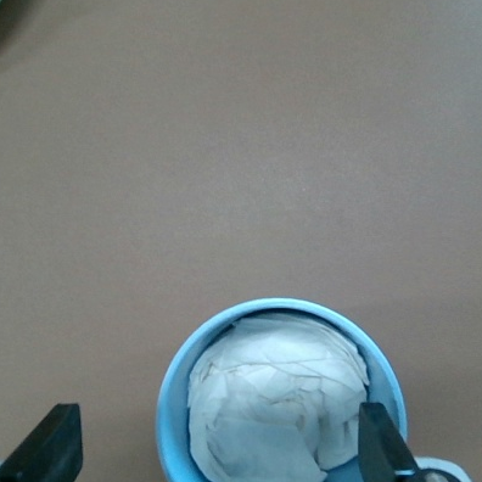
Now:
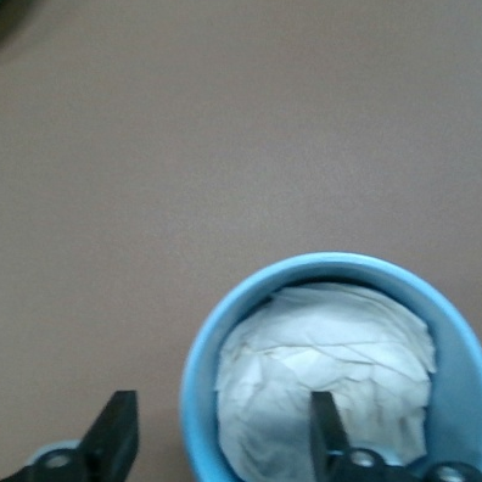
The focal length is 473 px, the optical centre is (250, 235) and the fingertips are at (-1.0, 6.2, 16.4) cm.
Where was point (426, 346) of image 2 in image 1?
[360, 363]
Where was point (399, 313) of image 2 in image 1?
[337, 338]
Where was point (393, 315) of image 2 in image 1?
[333, 339]
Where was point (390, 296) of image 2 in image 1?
[329, 324]
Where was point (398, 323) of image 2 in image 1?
[338, 344]
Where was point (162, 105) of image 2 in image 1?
[136, 121]
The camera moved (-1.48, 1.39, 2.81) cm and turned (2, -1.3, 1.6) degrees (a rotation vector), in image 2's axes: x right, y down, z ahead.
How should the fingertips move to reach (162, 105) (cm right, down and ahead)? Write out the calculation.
Match in image 1: (136, 121)
Lens distortion: small
With the camera's turn undone = (136, 121) rotated by (-2, 1.3, -1.6) degrees = (145, 142)
Parallax in y = 142 - 105 = 37 px
Pixels from centre = 142 - 235 = -93 px
Depth = (focal length · move down - pixels from centre · move ahead) / parallax = (473 · 1.39 - (-93) · 2.81) / 37 = (657.47 - (-261.33)) / 37 = 918.8 / 37 = 24.8 cm
Right of the camera = (x - centre x) · depth / focal length = (162 - 250) · 24.8 / 473 = -4.6 cm
Down from the camera = (y - centre y) · depth / focal length = (105 - 235) · 24.8 / 473 = -6.8 cm
From the fingertips = (right, down, depth) - fingertips = (-4.6, -6.8, 24.8) - (-1.0, 6.2, 16.4) = (-3.6, -13.0, 8.4) cm
Is that point where the fingertips would close? no
